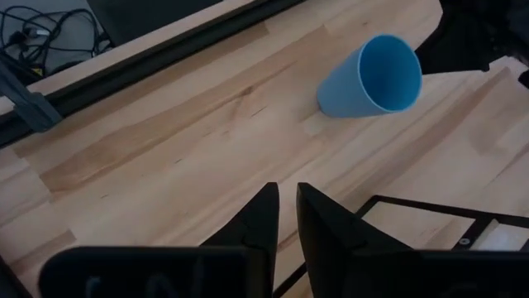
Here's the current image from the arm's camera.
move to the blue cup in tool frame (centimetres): 12 to the right / 2 up / 23 forward
